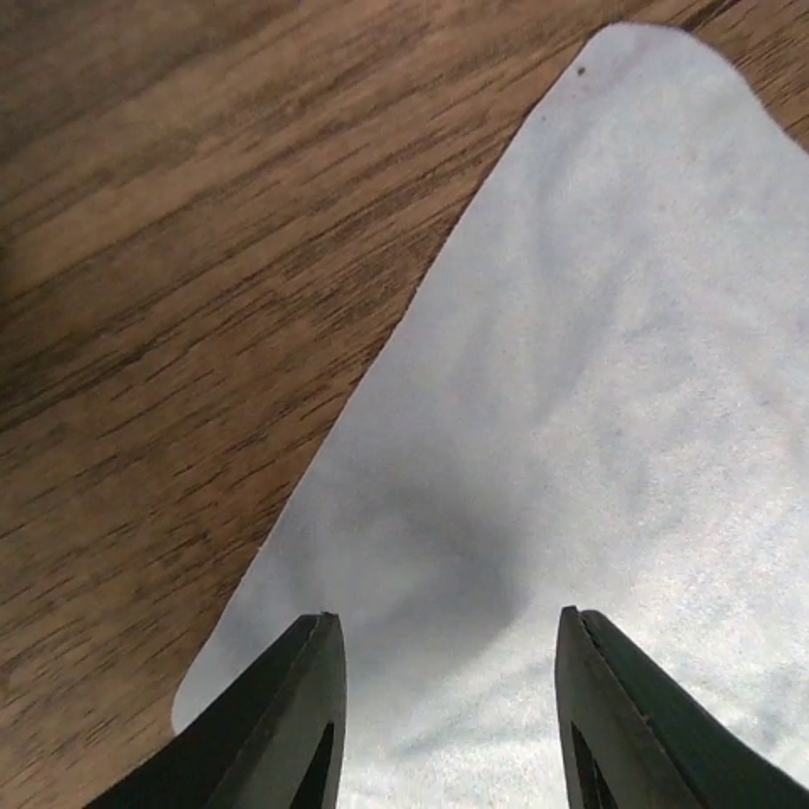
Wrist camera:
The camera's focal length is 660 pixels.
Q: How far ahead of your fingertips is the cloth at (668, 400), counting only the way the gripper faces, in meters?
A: 0.028
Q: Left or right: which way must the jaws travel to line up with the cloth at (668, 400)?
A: right
